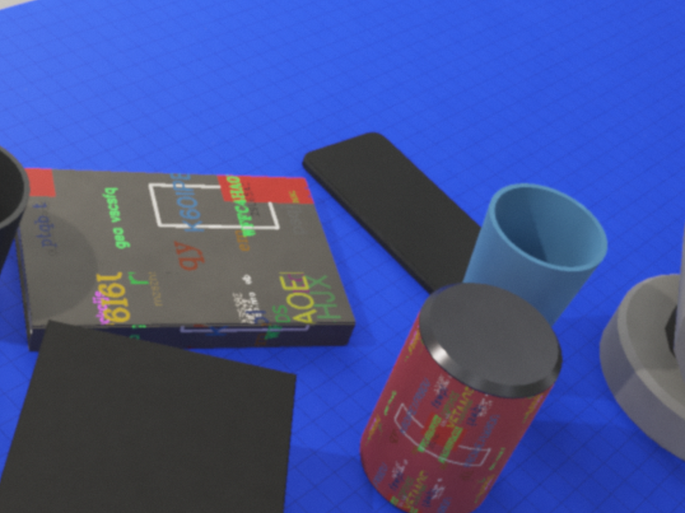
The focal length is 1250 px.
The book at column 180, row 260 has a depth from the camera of 0.71 metres.
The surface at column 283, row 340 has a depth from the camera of 0.70 metres.
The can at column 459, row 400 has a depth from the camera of 0.58 metres.
